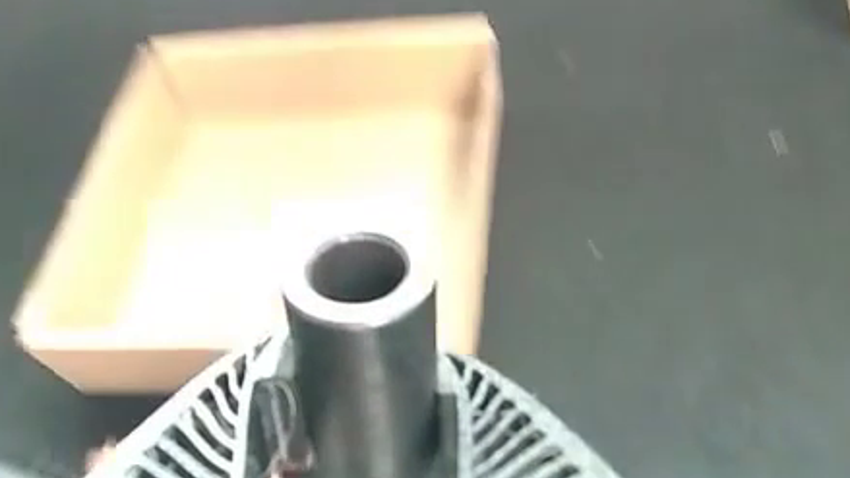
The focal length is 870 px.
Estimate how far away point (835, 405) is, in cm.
28.6
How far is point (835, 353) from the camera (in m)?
0.297
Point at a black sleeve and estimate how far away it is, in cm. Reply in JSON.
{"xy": [359, 347], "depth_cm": 10.2}
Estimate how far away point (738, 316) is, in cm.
31.1
